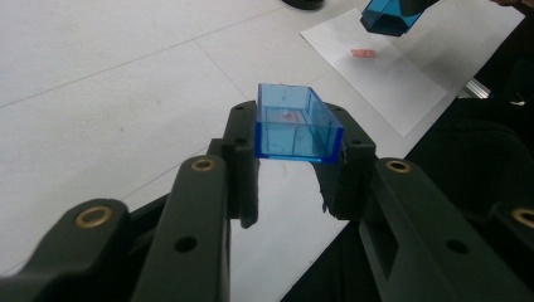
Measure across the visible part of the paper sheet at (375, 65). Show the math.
Actual size ≈ 14.8 cm
Edges: (330, 20), (424, 114)
Size in pixels = √((424 − 330)² + (114 − 20)²) = 133 px
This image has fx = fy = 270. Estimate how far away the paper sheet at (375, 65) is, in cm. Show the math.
Distance = focal length × actual size / size in pixels = 270 × 14.8 / 133 = 30.0 cm
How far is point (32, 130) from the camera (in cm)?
16.7
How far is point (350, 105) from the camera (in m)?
0.259
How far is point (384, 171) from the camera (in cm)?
7.8
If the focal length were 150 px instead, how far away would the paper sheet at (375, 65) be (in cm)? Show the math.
Distance = focal length × actual size / size in pixels = 150 × 14.8 / 133 = 16.7 cm
